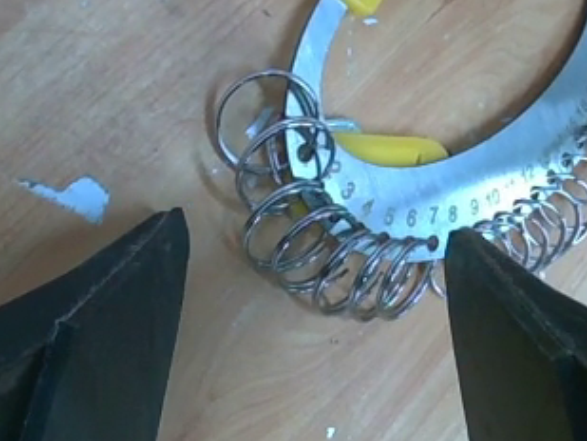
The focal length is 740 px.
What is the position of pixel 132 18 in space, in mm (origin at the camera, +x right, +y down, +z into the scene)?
(-32, -40, 143)

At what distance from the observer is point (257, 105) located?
161 mm

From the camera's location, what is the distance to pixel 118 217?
0.148 meters

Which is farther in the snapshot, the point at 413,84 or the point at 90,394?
the point at 413,84

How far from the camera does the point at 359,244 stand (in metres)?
0.176

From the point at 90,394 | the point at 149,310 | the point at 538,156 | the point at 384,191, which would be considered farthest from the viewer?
the point at 538,156

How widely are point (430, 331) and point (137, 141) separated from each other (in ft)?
0.317

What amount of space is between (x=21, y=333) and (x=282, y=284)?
0.286 feet

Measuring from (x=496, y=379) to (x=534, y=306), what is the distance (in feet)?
0.043

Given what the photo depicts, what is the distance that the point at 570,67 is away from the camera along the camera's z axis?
0.210m

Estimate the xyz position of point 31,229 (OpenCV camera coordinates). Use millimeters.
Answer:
(-49, 1, 139)

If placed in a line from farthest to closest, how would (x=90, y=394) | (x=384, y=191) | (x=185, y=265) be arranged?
(x=384, y=191)
(x=185, y=265)
(x=90, y=394)

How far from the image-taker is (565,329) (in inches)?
3.61

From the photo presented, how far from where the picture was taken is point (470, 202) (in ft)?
0.631

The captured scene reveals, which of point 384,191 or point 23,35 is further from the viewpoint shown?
point 384,191

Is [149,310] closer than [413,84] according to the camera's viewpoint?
Yes

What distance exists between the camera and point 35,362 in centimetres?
8.0

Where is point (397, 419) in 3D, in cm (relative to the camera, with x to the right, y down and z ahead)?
(2.7, 5.1, 19.9)

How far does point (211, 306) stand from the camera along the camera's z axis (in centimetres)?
16.3

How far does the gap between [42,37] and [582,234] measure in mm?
160

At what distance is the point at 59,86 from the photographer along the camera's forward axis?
0.138 m

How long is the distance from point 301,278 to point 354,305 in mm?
17

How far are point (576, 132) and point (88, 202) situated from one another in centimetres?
14.4
